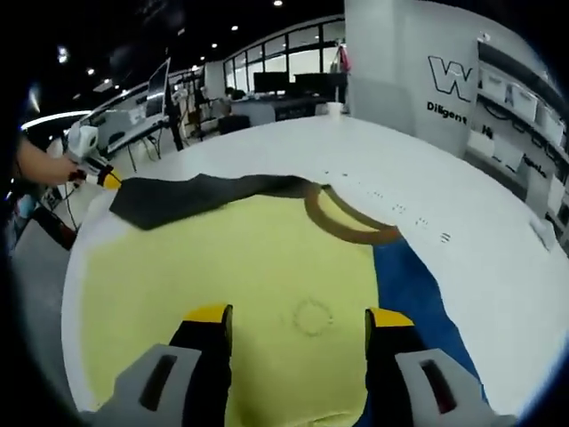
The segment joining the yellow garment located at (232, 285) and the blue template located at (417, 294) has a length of 17.9 centimetres.
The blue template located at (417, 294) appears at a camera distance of 14.5 centimetres.
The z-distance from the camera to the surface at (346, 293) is 15.5 centimetres.
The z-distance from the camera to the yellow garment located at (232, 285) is 16.7 centimetres.
